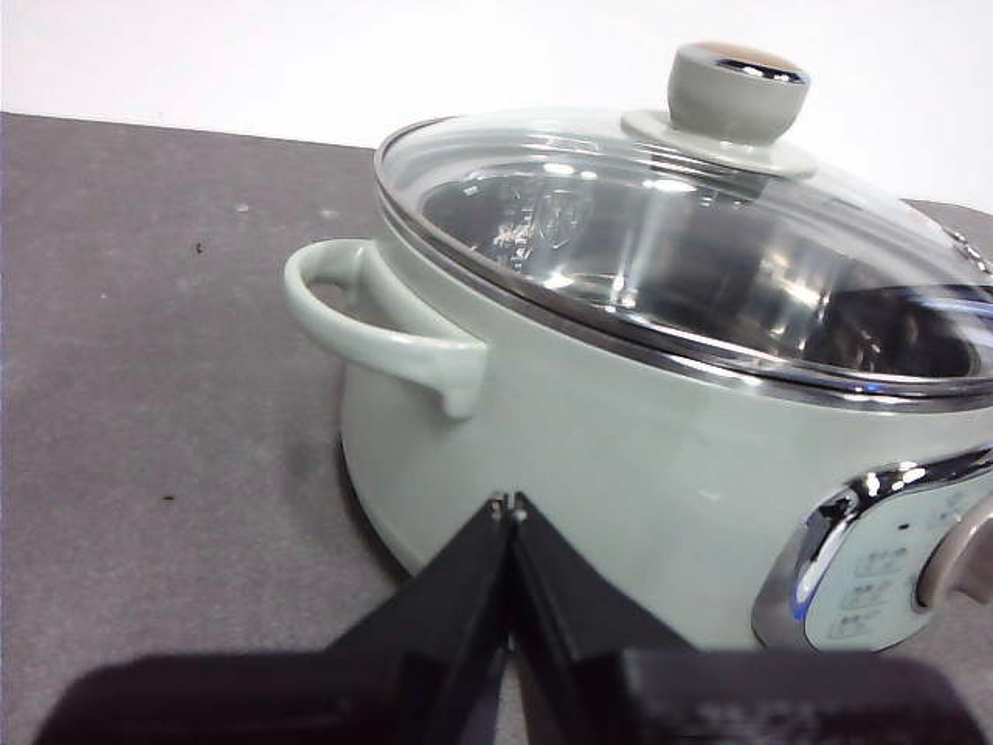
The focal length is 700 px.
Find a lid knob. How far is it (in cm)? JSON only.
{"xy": [733, 93], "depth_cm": 23.0}
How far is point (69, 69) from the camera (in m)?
0.63
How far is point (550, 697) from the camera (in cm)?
8.6
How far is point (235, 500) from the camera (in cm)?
29.4
